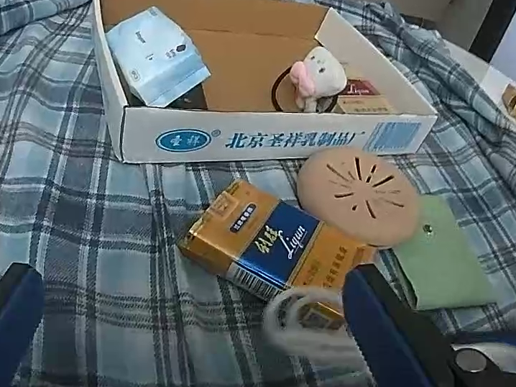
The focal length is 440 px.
> If I drag the small plush toy @ x=317, y=78 straight away from the blue tissue pack @ x=155, y=60, which way does it move in the image, right or left?
Options: right | left
right
> Hauling the small plush toy @ x=317, y=78 over to the blue tissue pack @ x=155, y=60, which side of the small plush toy @ x=317, y=78 is the leading side, left or right?
Options: left | right
left
